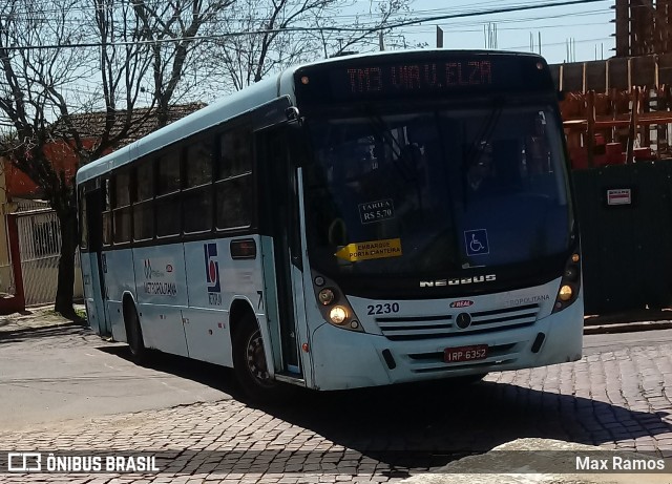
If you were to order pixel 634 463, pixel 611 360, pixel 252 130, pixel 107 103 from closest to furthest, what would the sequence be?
pixel 634 463, pixel 252 130, pixel 611 360, pixel 107 103

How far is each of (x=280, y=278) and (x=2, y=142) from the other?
1790 centimetres

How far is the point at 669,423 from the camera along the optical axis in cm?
803

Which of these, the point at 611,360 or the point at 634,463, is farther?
the point at 611,360

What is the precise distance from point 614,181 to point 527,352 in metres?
7.98

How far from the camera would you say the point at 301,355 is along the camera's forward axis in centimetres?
882

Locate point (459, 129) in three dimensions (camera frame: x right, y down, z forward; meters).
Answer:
(1.02, -0.93, 8.73)

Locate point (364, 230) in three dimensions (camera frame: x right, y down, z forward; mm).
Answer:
(232, -93, 8492)

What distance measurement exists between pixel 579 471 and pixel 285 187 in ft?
13.3

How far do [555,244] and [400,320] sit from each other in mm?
1502

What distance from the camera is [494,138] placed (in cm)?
880

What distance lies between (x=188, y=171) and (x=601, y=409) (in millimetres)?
5371

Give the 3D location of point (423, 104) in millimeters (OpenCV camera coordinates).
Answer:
(724, -1136, 8727)

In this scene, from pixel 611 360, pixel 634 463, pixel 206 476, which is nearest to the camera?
pixel 634 463

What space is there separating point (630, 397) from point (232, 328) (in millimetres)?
3984

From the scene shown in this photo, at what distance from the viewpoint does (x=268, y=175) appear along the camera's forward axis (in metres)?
9.51

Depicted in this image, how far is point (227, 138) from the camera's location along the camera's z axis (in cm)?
1062

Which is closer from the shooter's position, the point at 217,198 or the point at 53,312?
the point at 217,198

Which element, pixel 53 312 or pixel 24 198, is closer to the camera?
pixel 53 312

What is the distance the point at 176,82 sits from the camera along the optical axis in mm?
26891

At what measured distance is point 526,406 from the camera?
9.46m

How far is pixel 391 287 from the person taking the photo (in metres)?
8.40

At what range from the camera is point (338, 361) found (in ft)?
27.6
